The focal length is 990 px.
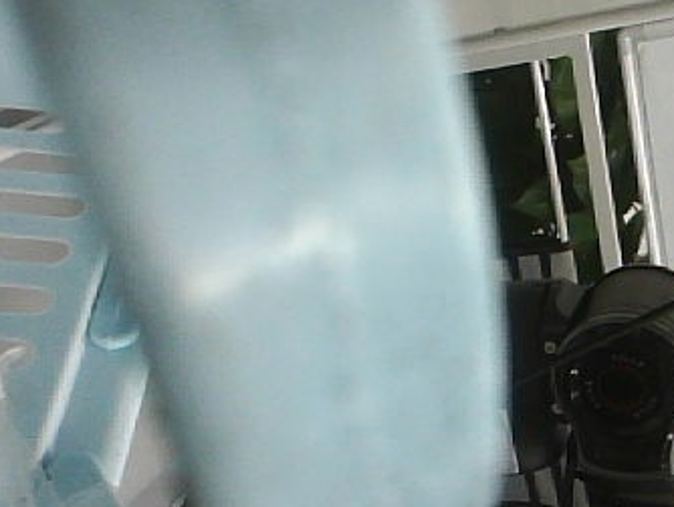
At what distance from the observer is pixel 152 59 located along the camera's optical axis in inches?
2.39

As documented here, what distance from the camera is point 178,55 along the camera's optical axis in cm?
6.1

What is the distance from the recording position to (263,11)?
6.0cm

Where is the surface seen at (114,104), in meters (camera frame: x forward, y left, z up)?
(0.062, 0.014, 0.009)

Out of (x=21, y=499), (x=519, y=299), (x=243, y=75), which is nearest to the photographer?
(x=243, y=75)

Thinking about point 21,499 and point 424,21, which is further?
point 21,499

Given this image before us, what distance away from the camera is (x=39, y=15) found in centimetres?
6.1

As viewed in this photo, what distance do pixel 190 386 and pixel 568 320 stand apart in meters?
0.405

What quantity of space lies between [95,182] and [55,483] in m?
0.172

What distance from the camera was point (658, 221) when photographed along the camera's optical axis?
1.145 meters

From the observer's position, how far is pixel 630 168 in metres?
1.158

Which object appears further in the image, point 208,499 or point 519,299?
point 519,299

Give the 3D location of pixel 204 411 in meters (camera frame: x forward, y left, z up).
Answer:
(0.062, 0.008, -0.010)

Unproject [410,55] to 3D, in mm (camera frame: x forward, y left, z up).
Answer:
(63, -5, 12)

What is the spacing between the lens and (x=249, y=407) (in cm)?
6.3

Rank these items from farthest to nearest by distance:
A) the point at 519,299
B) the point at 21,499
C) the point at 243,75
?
the point at 519,299
the point at 21,499
the point at 243,75

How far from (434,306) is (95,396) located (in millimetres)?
192

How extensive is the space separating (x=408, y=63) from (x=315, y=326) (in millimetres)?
18

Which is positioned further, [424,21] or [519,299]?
[519,299]

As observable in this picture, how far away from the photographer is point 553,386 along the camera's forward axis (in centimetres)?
45.0

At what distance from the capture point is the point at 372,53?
0.063 metres
